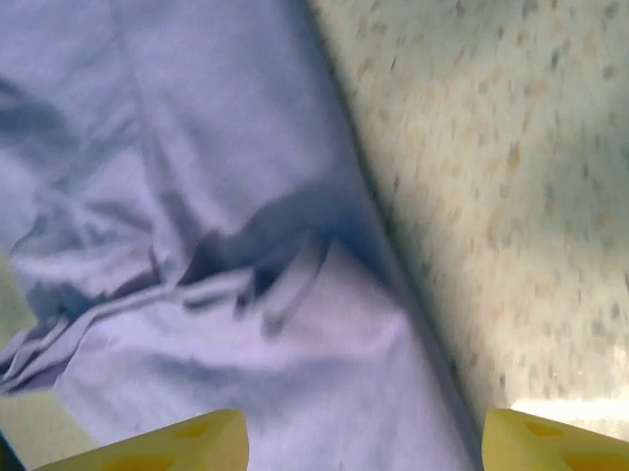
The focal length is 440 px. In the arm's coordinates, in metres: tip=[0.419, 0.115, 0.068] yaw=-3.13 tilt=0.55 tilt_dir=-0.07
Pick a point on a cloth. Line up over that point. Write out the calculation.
Cloth: pixel (175, 145)
Going straight down, the gripper lands at: (458, 313)
Offset right in the image ≈ -0.110 m
Offset up in the image ≈ 0.046 m
Image right, in the arm's axes = (cos(yaw), sin(yaw)) = (cos(-3.13), sin(-3.13)) = (-1.000, -0.012)
Image up, in the arm's axes = (-sin(yaw), cos(yaw)) = (0.012, -1.000)
Move = offset right × image right + offset up × image up = -0.110 × (-1.000, -0.012) + 0.046 × (0.012, -1.000) = (0.111, -0.045) m
Target = tip + move = (0.419, 0.115) + (0.111, -0.045) = (0.530, 0.070) m
Distance to move = √(0.111² + (-0.045)²) = 0.120 m
Already lined up (within 0.02 m)? 0.120 ≥ 0.02, so no
